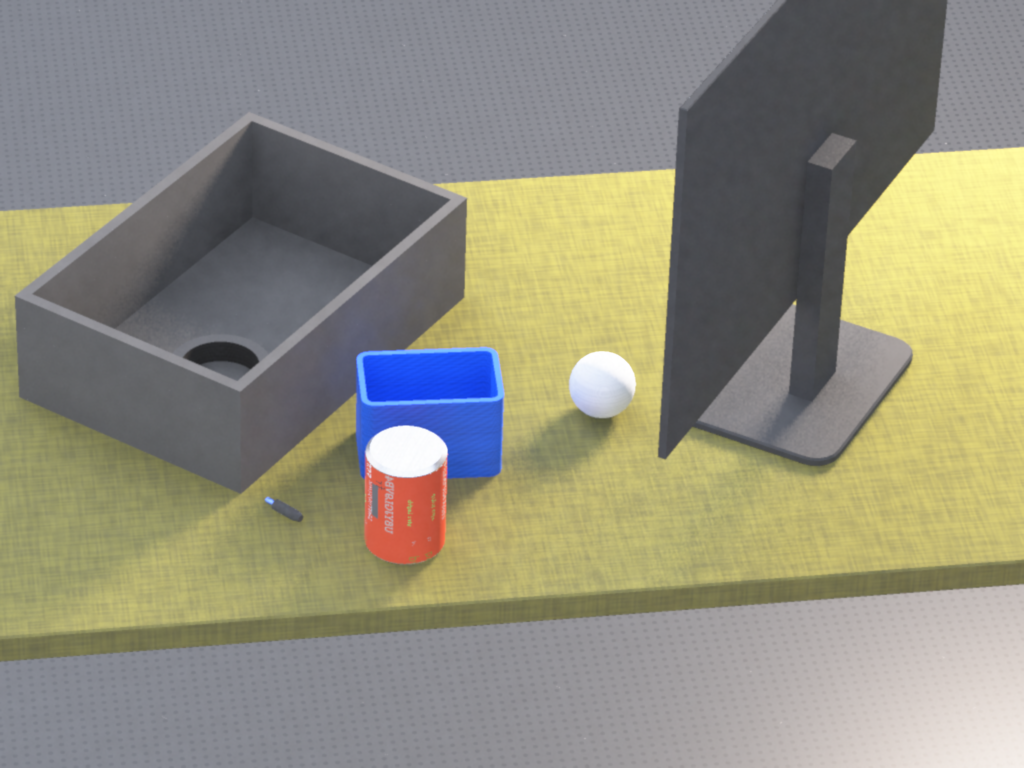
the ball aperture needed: 0.2 ft.
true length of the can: 0.4 ft.
